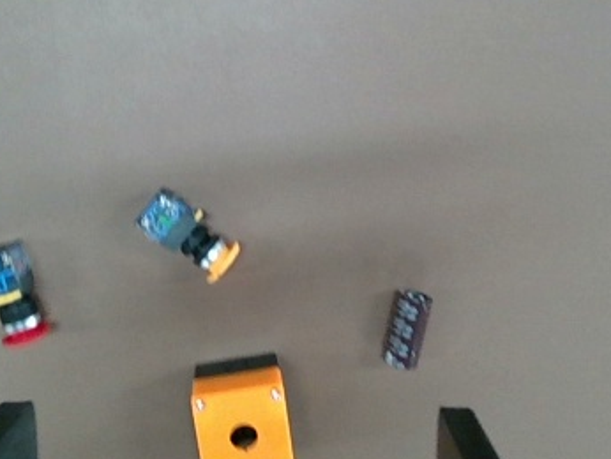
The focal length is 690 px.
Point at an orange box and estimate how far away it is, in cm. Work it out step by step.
Pixel: (239, 403)
Opposite edges: (196, 429), (287, 414)
Size in the image = sqrt((287 - 196)**2 + (429 - 414)**2) = 92 px
Real size ~ 7.1 cm
Distance from the camera = focal length * real size / size in the image = 690 * 7.1 / 92 = 53.2 cm
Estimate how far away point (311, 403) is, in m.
0.600
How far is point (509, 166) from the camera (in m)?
0.581
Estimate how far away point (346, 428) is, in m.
0.607
